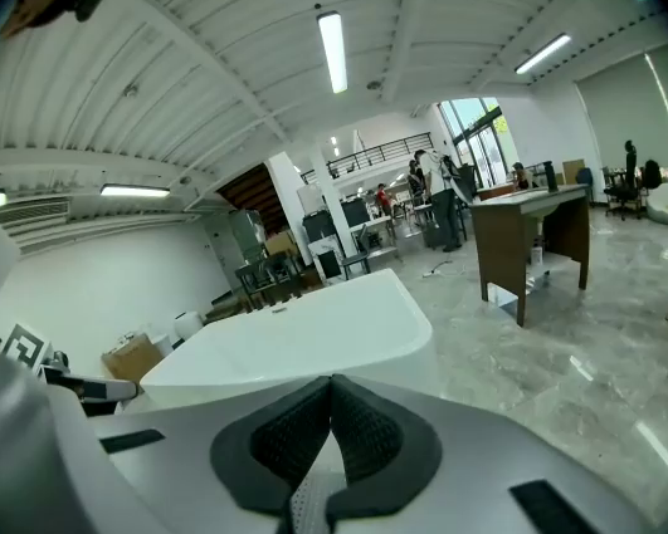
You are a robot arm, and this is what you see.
<question>Depth to the surface at (220, 259), please. Report lengths in metres.</question>
<answer>That's 4.60 m.</answer>
<question>please estimate depth for the bathtub near (297, 334)
Report lengths in metres.</question>
<answer>I'd estimate 1.08 m.</answer>
<question>How far does the camera sit from the surface at (162, 241)? Report lengths in metres.</question>
<answer>Looks like 3.27 m.</answer>
<question>Estimate the camera's range to the surface at (256, 248). Report lengths in metres.</question>
<answer>It's about 3.69 m away.</answer>
<question>Need to know the nearer one: the surface at (503, 285) or the surface at (316, 135).</question>
<answer>The surface at (503, 285) is the nearer one.</answer>
<question>Tell me the distance between the bathtub near (297, 334) and the surface at (256, 248). Report lengths in metres.</question>
<answer>Just about 3.05 m.</answer>
<question>distance from camera to the surface at (489, 323)? Report lengths in metres.</question>
<answer>Depth: 1.04 m.</answer>
<question>Let me know the depth of the surface at (483, 341). Report lengths in metres.</question>
<answer>The depth is 0.94 m.</answer>
